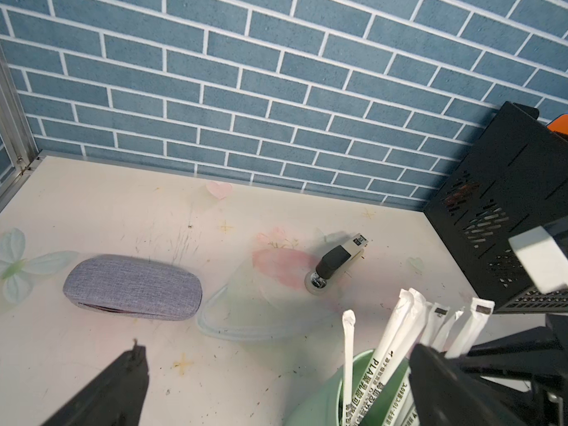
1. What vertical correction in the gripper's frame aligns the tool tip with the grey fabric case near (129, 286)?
Down 16.5 cm.
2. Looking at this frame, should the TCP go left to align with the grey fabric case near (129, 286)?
Yes.
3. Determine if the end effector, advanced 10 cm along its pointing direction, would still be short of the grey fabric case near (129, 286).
Yes.
